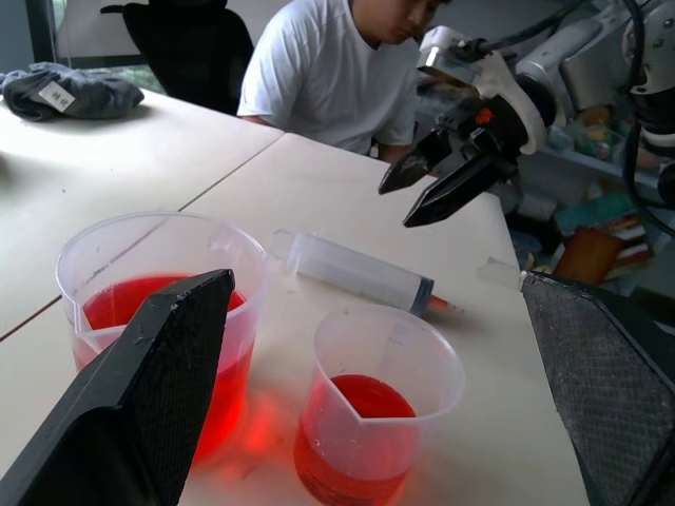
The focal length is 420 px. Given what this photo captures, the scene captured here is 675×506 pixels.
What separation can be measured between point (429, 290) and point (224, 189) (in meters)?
0.276

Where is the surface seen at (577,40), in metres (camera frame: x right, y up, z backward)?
(0.169, 0.153, -0.286)

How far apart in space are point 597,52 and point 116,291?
34.1 centimetres

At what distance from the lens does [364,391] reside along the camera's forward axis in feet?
0.799

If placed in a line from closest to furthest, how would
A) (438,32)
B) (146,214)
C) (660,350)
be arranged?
1. (660,350)
2. (146,214)
3. (438,32)

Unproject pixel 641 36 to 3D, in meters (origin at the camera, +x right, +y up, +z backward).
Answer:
(0.196, 0.143, -0.262)

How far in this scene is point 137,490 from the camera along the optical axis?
62 millimetres

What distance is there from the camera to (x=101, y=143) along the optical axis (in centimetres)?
51.7

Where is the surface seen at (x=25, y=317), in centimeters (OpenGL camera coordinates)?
(-20.8, -4.0, -27.6)

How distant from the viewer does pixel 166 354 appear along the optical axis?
0.220 feet

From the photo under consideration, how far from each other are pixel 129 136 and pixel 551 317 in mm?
595

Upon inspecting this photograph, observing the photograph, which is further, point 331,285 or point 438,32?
point 331,285

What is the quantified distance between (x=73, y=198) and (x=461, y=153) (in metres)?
0.369

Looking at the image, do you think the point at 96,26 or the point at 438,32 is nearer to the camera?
the point at 438,32

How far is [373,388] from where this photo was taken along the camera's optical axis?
24.3 centimetres

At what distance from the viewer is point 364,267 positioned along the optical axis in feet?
1.223

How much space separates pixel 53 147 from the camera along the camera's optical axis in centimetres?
48.1

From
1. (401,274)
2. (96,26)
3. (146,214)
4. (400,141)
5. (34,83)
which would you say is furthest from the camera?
(400,141)

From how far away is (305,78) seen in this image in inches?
36.57

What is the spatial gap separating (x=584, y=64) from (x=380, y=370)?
0.251 metres

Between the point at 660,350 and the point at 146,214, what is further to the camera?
the point at 146,214

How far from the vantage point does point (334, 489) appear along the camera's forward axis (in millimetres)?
209

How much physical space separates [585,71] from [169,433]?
1.105 ft
